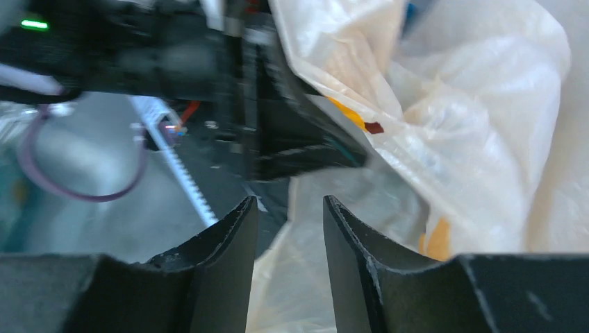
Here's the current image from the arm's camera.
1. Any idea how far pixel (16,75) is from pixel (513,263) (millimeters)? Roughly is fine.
212
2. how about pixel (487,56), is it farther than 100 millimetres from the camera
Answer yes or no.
yes
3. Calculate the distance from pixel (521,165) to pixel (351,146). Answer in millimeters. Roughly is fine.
121
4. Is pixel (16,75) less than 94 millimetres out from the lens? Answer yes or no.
no
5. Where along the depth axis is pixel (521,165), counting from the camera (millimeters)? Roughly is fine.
204
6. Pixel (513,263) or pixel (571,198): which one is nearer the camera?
pixel (513,263)
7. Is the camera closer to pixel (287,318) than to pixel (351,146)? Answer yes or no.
no
